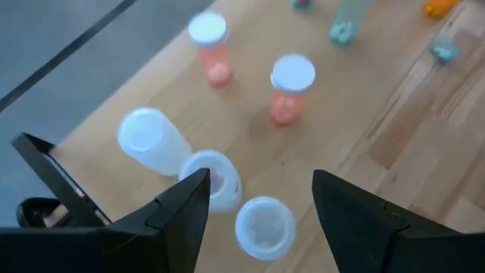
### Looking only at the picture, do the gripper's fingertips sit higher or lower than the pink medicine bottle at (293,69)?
lower

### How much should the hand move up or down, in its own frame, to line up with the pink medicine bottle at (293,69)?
up by 4.4 cm

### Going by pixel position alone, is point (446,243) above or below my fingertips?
below

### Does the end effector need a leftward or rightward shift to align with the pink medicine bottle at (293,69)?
right

